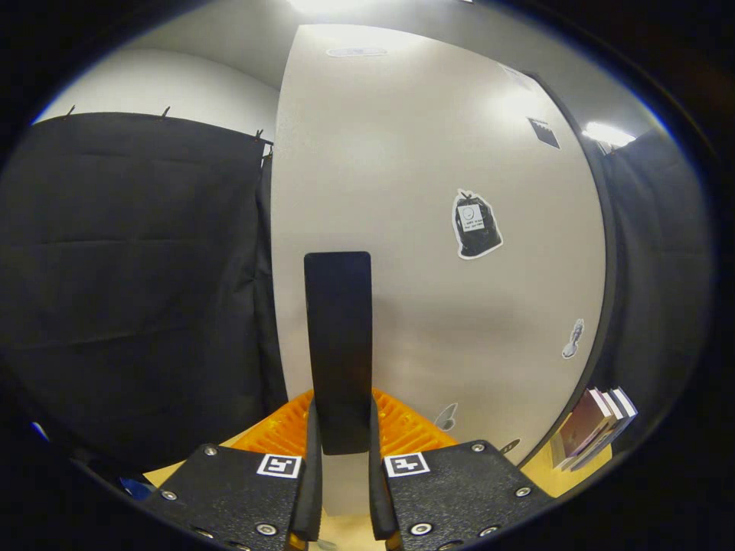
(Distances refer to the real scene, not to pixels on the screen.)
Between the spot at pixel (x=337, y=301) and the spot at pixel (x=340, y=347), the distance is 3 cm.
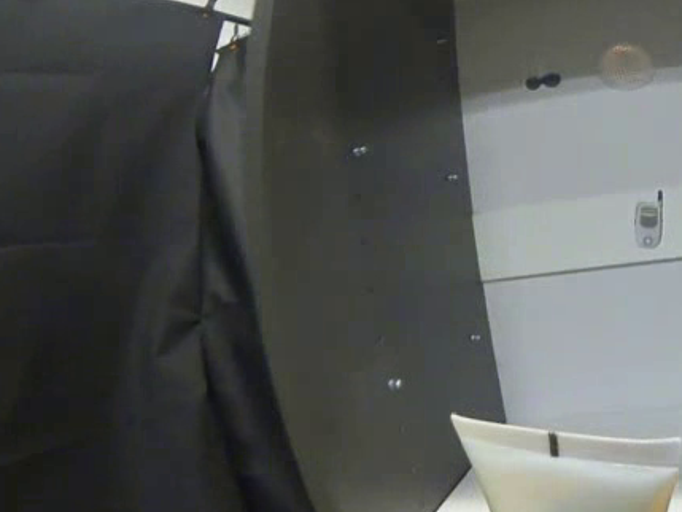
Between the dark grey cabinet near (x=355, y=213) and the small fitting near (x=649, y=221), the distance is 14 cm.
